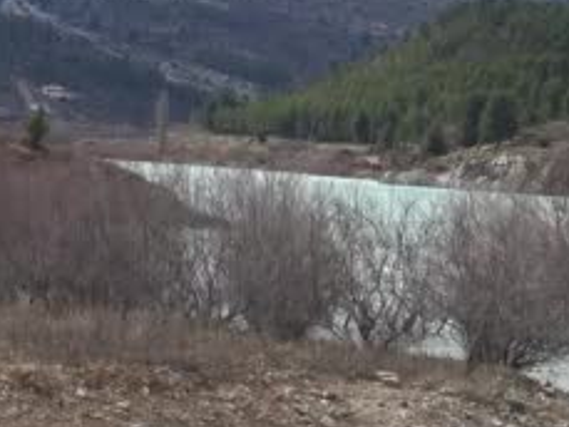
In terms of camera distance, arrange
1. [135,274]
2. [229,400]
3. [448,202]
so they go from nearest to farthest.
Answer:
[229,400], [135,274], [448,202]

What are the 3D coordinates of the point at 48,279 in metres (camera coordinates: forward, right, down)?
(30.55, -4.44, 1.24)

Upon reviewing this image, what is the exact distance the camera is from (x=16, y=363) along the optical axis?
21391 mm

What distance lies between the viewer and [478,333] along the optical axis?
3021cm

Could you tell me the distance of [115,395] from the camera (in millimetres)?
21191

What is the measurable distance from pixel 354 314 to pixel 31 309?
23.2ft

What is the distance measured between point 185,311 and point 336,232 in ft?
12.8

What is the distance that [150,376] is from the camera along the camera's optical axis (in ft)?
73.3

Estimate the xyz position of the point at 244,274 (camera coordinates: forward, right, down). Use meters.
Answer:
(30.23, -0.74, 1.14)

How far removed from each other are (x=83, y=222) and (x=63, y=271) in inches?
41.9

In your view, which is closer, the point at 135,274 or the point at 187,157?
the point at 135,274

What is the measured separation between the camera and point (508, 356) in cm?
3027

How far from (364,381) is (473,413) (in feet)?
7.17

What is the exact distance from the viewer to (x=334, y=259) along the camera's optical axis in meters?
31.0

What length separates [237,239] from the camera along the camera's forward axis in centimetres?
3064

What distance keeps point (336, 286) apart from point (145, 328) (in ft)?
21.1

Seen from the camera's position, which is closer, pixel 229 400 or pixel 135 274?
pixel 229 400

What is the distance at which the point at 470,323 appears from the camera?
99.2 ft

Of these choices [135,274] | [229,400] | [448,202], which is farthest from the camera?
[448,202]

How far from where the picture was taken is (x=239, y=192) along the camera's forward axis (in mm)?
32471

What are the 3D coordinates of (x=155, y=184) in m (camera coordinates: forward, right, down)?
(33.81, -2.69, -0.59)

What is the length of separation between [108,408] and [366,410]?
4.13 meters

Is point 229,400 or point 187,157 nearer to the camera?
point 229,400
